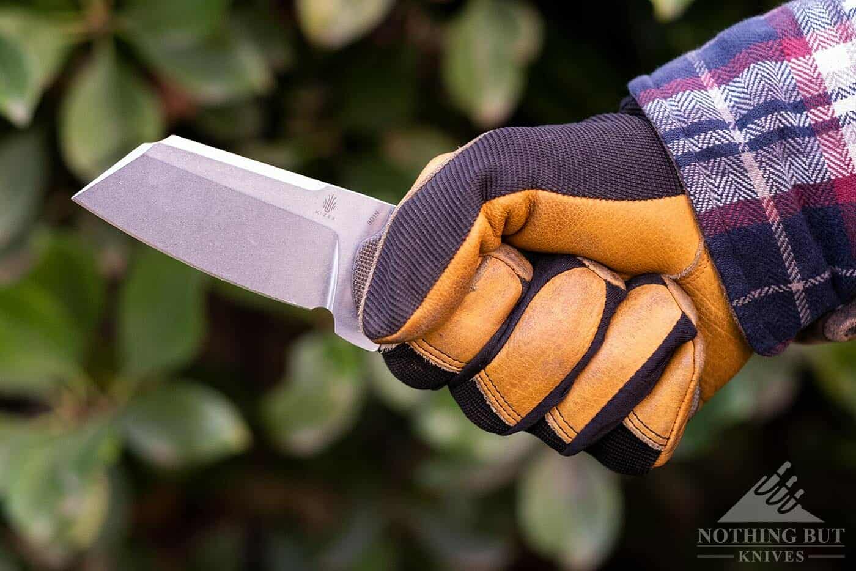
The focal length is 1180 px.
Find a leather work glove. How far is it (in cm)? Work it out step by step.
Pixel: (543, 288)
Edges: (396, 209), (729, 378)
Size in pixels = sqrt((729 - 396)**2 + (378 - 209)**2) = 373 px
Physical size ~ 11.3 cm
Depth = focal length * physical size / size in pixels = 1180 * 11.3 / 373 = 35.7 cm
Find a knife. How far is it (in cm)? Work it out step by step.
Pixel: (244, 222)
Edges: (103, 173), (352, 261)
Size in pixels = sqrt((352 - 103)**2 + (261 - 173)**2) = 264 px
Physical size ~ 8.1 cm
Depth = focal length * physical size / size in pixels = 1180 * 8.1 / 264 = 36.2 cm
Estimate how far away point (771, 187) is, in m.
0.351
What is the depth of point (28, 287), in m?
0.522
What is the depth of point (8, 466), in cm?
51.2
